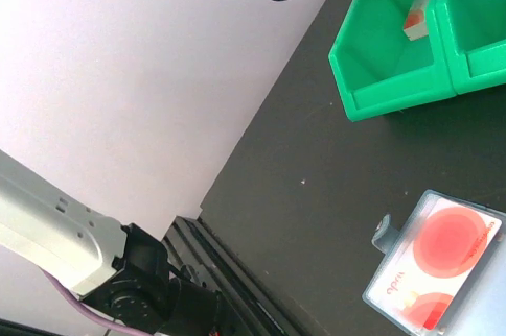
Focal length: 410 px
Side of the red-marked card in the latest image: right.
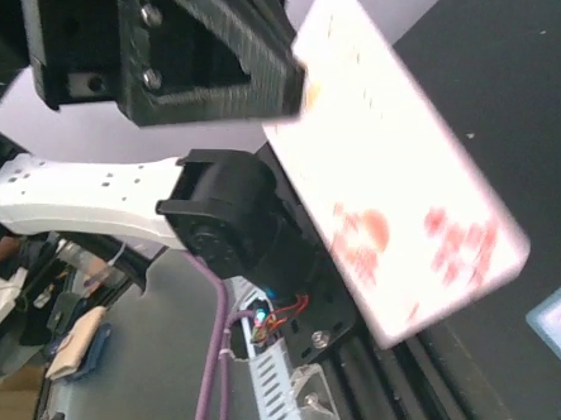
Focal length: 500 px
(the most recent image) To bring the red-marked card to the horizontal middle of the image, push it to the left.
